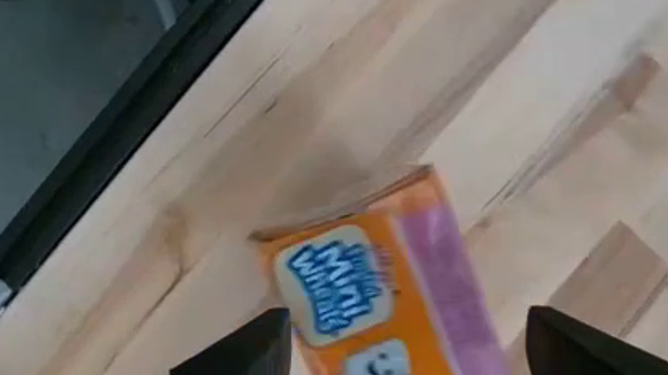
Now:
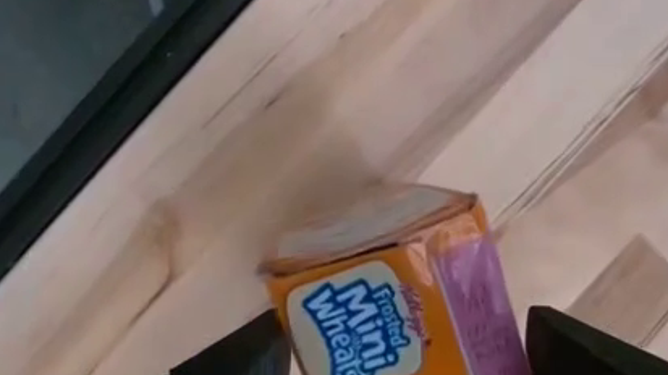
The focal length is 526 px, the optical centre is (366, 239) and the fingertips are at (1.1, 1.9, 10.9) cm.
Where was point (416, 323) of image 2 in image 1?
[386, 276]
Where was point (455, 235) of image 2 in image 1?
[415, 200]
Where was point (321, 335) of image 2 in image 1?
[304, 289]
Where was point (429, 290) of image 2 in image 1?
[395, 247]
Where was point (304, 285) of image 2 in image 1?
[289, 247]
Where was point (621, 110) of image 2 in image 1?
[596, 105]
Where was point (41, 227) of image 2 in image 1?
[63, 231]
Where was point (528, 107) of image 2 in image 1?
[505, 105]
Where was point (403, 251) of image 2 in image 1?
[372, 215]
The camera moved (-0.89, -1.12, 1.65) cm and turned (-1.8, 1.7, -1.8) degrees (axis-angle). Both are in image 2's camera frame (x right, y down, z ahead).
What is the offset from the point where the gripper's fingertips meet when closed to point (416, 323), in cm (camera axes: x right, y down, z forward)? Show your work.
In image 1: (386, 276)
Lens distortion: small
Corrected for the turn = (386, 276) rotated by (1.8, -1.7, 1.8) degrees = (369, 260)
Parallax in y = 260 - 323 = -63 px
Pixels from centre = 260 - 239 = 21 px
Depth = (focal length · move down - pixels from centre · move ahead) / parallax = (526 · (-1.12) - 21 · 1.65) / (-63) = (-589.12 - 34.65) / (-63) = -623.77 / (-63) = 9.9 cm
Right of the camera = (x - centre x) · depth / focal length = (416 - 366) · 9.9 / 526 = 0.9 cm
Down from the camera = (y - centre y) · depth / focal length = (323 - 239) · 9.9 / 526 = 1.6 cm
Offset = (right, down, depth) - fingertips = (0.9, 1.6, 9.9) - (1.1, 1.9, 10.9) = (-0.2, -0.3, -1.0) cm
Would closing now pinch that exact spot? yes
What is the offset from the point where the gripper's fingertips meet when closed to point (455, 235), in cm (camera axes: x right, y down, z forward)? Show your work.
In image 1: (415, 200)
Lens distortion: small
Corrected for the turn = (415, 200) rotated by (1.8, -1.7, 1.8) degrees = (401, 185)
Parallax in x = 401 - 455 = -54 px
Pixels from centre = 401 - 366 = 35 px
Depth = (focal length · move right - pixels from centre · move ahead) / parallax = (526 · (-0.89) - 35 · 1.65) / (-54) = (-468.14 - 57.75) / (-54) = -525.89 / (-54) = 9.7 cm
Right of the camera = (x - centre x) · depth / focal length = (455 - 366) · 9.7 / 526 = 1.6 cm
Down from the camera = (y - centre y) · depth / focal length = (235 - 239) · 9.7 / 526 = -0.1 cm
Offset = (right, down, depth) - fingertips = (1.6, -0.1, 9.7) - (1.1, 1.9, 10.9) = (0.5, -2.0, -1.2) cm
Would closing now pinch that exact spot? no
